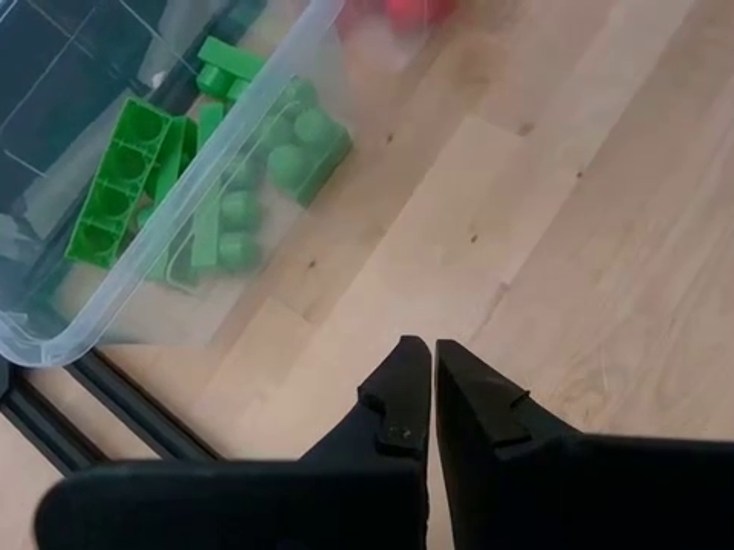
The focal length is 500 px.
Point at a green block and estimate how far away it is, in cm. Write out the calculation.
Position in the image: (104, 226)
Edges: (90, 262), (149, 105)
Size in the image = √((149 - 90)² + (262 - 105)²) = 168 px
True size ≈ 12.8 cm
Depth = focal length × true size / size in the image = 500 × 12.8 / 168 = 38.1 cm
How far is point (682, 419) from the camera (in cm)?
29.7
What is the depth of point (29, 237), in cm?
38.2
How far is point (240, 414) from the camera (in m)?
0.36
